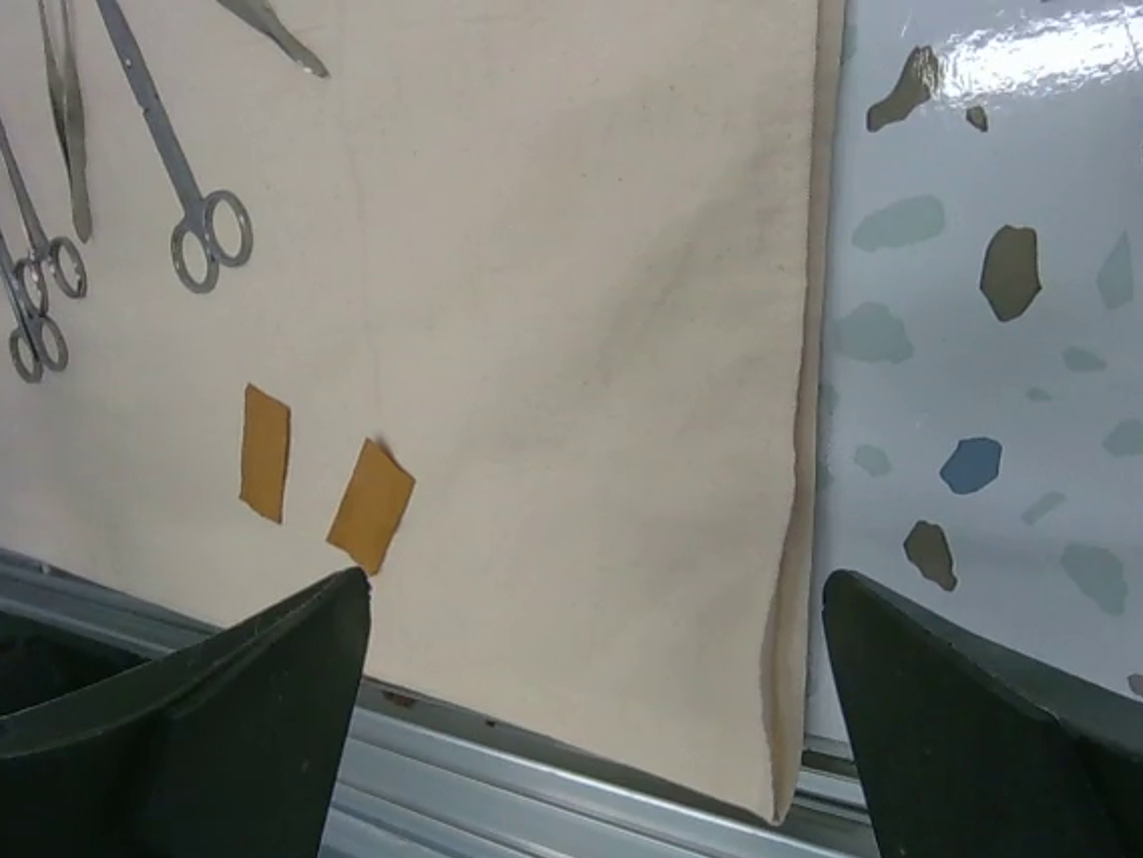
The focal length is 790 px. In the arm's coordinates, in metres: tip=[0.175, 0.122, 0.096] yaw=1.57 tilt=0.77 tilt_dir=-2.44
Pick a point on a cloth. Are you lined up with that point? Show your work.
Cloth: at (521, 276)
Where the gripper would land, going straight down: (756, 483)
Offset right in the image ≈ -0.077 m
Offset up in the image ≈ 0.052 m
Image right, in the arm's axes = (cos(yaw), sin(yaw)) = (cos(1.57), sin(1.57)) = (0.001, 1.000)
Image up, in the arm's axes = (-sin(yaw), cos(yaw)) = (-1.000, 0.001)
Move = offset right × image right + offset up × image up = -0.077 × (0.001, 1.000) + 0.052 × (-1.000, 0.001) = (-0.052, -0.077) m
New position = tip + move = (0.175, 0.122) + (-0.052, -0.077) = (0.123, 0.045) m
Distance to move = √((-0.052)² + (-0.077)²) = 0.093 m
Lined up (within 0.02 m)? 0.093 ≥ 0.02, so no
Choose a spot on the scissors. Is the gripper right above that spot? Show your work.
Scissors: at (199, 205)
Where the gripper would land, going straight down: (756, 483)
Offset right in the image ≈ -0.233 m
Offset up in the image ≈ 0.077 m
Image right, in the arm's axes = (cos(yaw), sin(yaw)) = (cos(1.57), sin(1.57)) = (0.001, 1.000)
Image up, in the arm's axes = (-sin(yaw), cos(yaw)) = (-1.000, 0.001)
Move = offset right × image right + offset up × image up = -0.233 × (0.001, 1.000) + 0.077 × (-1.000, 0.001) = (-0.077, -0.233) m
New position = tip + move = (0.175, 0.122) + (-0.077, -0.233) = (0.098, -0.111) m
Distance to move = √((-0.077)² + (-0.233)²) = 0.245 m
Lined up (within 0.02 m)? 0.245 ≥ 0.02, so no
